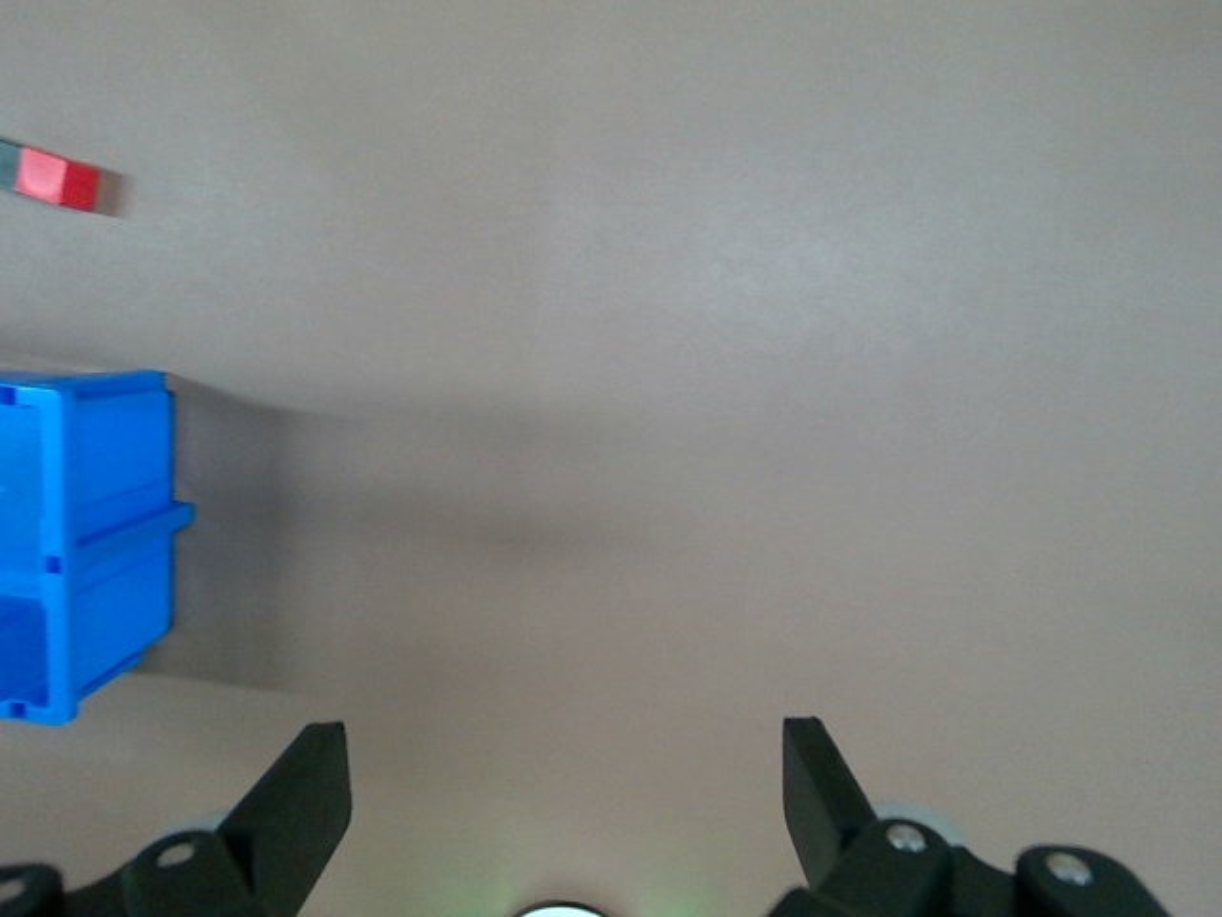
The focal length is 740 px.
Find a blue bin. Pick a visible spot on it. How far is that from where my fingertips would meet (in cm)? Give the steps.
Where the fingertips would meet: at (566, 730), depth ≈ 16.4 cm
Blue bin: at (90, 516), depth ≈ 54.6 cm
Forward = object depth - fingertip depth = 54.6 - 16.4 = 38.2 cm
Right of the fingertips ≈ -38.0 cm
Down from the fingertips ≈ -1.9 cm
Distance = sqrt(forward^2 + right^2 + down^2) = sqrt(38.2^2 + (-38.0)^2 + (-1.9)^2) = 53.9 cm
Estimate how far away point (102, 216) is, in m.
0.612
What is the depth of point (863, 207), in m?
0.581
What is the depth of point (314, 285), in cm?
61.4
